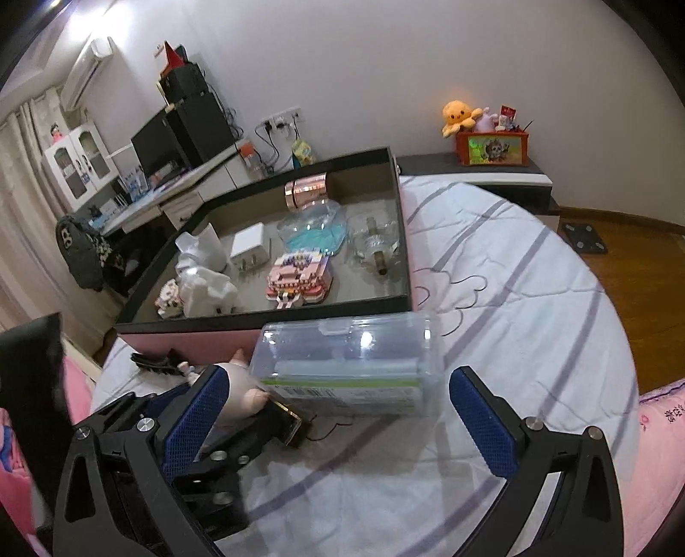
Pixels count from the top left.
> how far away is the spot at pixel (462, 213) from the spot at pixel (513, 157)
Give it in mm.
1023
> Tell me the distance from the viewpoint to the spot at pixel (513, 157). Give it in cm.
84.2
